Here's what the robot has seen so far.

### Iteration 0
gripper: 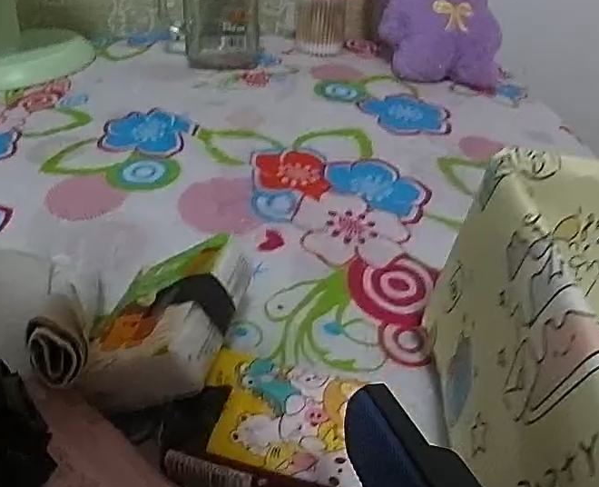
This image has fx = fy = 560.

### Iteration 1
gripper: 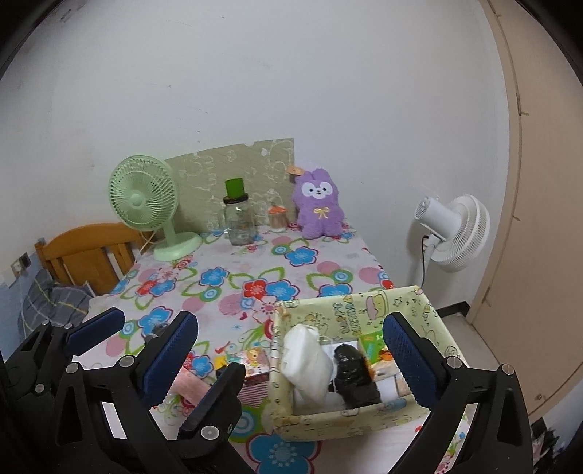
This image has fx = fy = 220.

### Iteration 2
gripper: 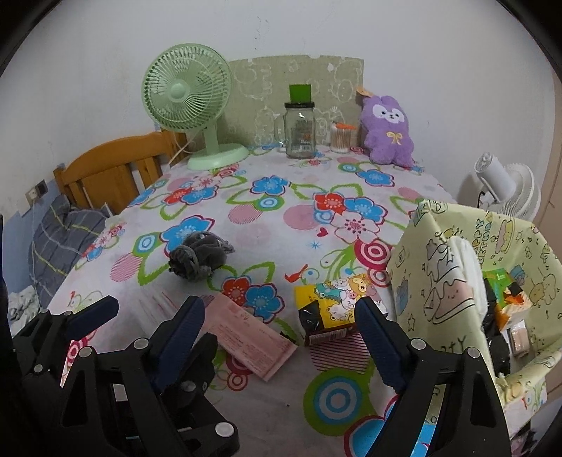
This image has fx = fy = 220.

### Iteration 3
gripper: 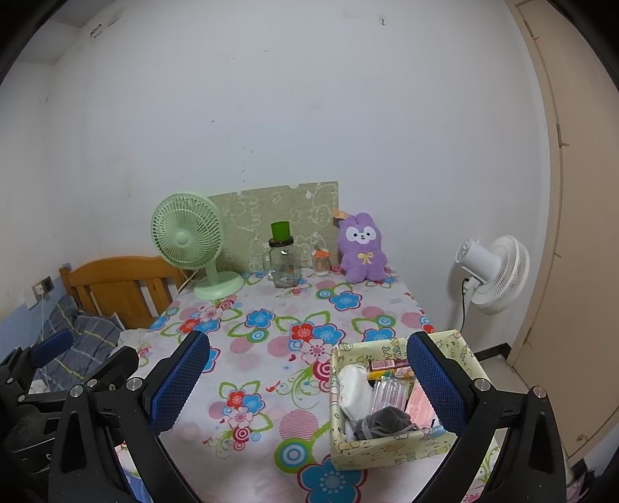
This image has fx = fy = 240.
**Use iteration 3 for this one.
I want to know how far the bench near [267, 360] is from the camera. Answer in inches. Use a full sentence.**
From the lens, the bench near [267, 360] is about 16.8 inches away.

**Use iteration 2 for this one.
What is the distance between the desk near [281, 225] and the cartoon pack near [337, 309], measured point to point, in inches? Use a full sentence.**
Between the desk near [281, 225] and the cartoon pack near [337, 309], the distance is 6.2 inches.

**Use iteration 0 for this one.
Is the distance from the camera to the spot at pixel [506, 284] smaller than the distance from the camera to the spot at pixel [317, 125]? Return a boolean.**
True

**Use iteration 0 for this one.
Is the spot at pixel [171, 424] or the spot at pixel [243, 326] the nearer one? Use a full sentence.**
The nearer to the camera, of the spot at pixel [171, 424] and the spot at pixel [243, 326], is the spot at pixel [171, 424].

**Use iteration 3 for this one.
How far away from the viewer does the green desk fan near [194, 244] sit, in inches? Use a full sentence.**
The camera is separated from the green desk fan near [194, 244] by 22.1 inches.

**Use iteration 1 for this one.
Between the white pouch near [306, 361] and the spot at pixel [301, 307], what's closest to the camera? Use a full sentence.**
Looking at the white pouch near [306, 361] and the spot at pixel [301, 307], what sits nearer the lens is the white pouch near [306, 361].

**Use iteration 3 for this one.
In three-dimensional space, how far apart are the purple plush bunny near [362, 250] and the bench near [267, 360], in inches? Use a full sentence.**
The purple plush bunny near [362, 250] and the bench near [267, 360] are 16.0 inches apart.

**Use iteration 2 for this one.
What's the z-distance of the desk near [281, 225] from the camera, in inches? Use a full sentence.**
The desk near [281, 225] appears at a camera distance of 11.6 inches.

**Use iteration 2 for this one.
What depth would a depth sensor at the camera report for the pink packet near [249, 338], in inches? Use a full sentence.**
Relative to the camera, the pink packet near [249, 338] sits at a depth of 6.5 inches.

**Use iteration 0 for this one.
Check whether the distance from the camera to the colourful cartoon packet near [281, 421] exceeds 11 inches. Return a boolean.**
False

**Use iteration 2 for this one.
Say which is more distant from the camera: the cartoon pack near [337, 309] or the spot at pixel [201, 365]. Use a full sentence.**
Of the cartoon pack near [337, 309] and the spot at pixel [201, 365], the camera is farther from the cartoon pack near [337, 309].

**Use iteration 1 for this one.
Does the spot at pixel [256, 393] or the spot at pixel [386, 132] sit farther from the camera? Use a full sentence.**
Of the spot at pixel [256, 393] and the spot at pixel [386, 132], the one farther from the camera is the spot at pixel [386, 132].

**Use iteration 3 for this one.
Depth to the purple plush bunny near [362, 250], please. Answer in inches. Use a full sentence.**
The distance between the lens and the purple plush bunny near [362, 250] is 26.4 inches.

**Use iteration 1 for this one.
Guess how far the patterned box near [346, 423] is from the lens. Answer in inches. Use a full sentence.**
The camera sees the patterned box near [346, 423] at a depth of 5.5 inches.

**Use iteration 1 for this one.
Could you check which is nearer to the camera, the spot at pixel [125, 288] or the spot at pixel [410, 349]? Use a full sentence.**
Of the spot at pixel [125, 288] and the spot at pixel [410, 349], the camera is closer to the spot at pixel [410, 349].

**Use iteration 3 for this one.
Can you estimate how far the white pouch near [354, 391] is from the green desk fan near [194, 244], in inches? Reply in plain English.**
Straight-line distance, the green desk fan near [194, 244] to the white pouch near [354, 391]: 20.1 inches.

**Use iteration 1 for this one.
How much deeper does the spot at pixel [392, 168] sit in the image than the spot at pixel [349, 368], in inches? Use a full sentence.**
With the spot at pixel [349, 368] set to zero depth, the spot at pixel [392, 168] sits at 18.1 inches.

